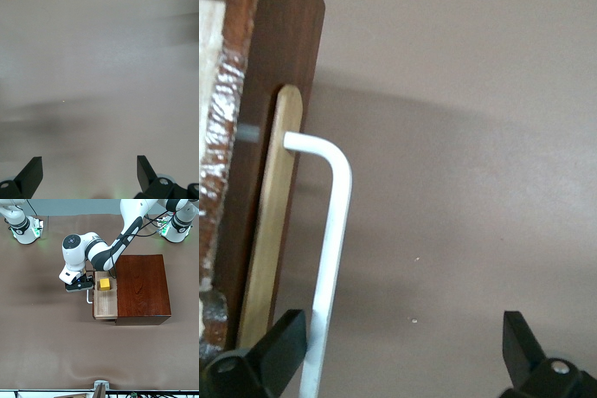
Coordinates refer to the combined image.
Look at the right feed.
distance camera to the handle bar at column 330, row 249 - 14.5 centimetres
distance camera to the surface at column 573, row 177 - 28.9 centimetres
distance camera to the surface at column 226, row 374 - 10.4 centimetres
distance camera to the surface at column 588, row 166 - 28.8 centimetres
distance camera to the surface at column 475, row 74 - 29.4 centimetres
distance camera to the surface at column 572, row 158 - 28.9 centimetres
